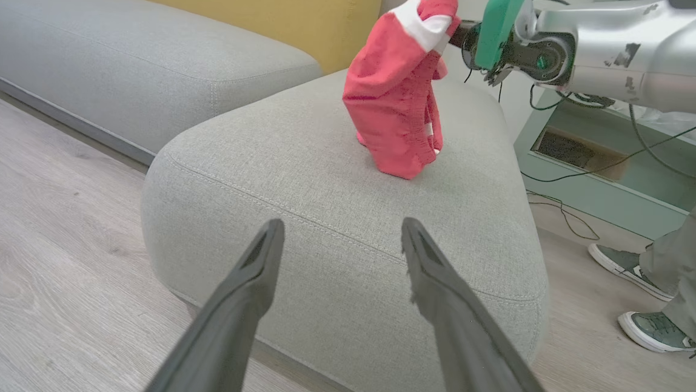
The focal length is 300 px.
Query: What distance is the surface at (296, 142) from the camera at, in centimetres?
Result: About 41.7 centimetres from the camera.
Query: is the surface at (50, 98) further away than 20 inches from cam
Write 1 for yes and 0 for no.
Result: 1
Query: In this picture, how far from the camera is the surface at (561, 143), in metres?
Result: Maybe 1.262 metres.
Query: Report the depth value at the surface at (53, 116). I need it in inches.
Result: Depth: 33.1 inches.
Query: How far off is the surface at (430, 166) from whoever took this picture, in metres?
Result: 0.447 metres, roughly.
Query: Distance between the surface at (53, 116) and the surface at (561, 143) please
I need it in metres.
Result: About 1.848 metres, straight-line.
